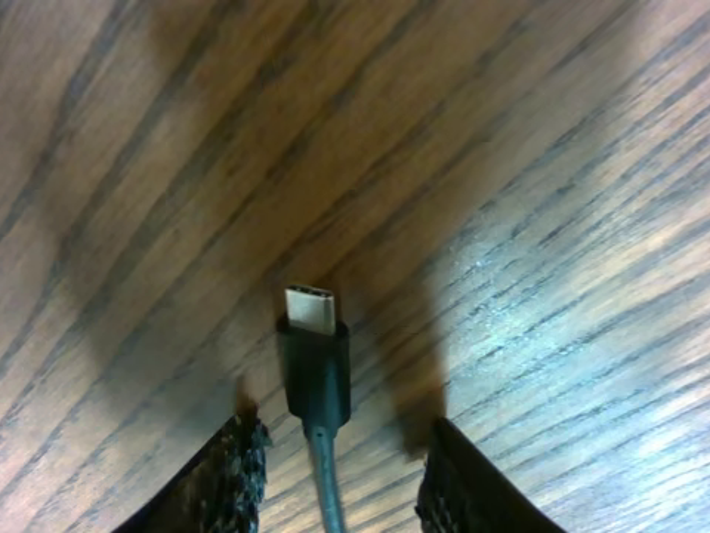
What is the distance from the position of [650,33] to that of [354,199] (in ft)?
0.15

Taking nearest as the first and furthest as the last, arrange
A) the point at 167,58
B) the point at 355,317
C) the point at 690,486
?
the point at 167,58 → the point at 355,317 → the point at 690,486

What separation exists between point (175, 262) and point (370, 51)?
0.04 m

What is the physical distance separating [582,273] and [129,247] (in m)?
0.07

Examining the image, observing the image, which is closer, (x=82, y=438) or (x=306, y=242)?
(x=306, y=242)

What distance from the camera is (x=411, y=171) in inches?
2.80

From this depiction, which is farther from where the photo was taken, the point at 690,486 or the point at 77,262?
the point at 690,486

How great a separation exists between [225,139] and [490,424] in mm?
73

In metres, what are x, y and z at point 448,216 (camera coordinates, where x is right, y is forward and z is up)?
(0.015, 0.075, 0.008)

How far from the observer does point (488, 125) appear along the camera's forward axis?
0.07 metres

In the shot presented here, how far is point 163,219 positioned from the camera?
74mm

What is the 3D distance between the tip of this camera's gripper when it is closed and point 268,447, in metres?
0.02

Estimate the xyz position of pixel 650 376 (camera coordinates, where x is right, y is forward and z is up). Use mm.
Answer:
(56, 91, -21)

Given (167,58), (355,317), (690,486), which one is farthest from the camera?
(690,486)

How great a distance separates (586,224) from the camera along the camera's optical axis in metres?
0.08

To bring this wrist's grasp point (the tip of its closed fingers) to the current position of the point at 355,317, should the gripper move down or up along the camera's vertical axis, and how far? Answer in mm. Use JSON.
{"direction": "up", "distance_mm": 26}

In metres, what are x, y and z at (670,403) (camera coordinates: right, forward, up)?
(0.062, 0.095, -0.027)

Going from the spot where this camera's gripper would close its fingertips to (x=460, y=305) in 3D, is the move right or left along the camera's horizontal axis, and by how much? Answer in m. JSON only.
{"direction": "right", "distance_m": 0.019}

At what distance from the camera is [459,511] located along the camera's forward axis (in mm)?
71

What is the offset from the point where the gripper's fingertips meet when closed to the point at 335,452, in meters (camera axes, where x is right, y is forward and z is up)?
(-0.003, 0.006, -0.004)

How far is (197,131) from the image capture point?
0.07 metres

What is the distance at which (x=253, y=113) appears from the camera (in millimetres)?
67

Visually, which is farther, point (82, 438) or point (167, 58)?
point (82, 438)

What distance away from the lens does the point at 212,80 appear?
0.06m

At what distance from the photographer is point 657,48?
6.4 cm
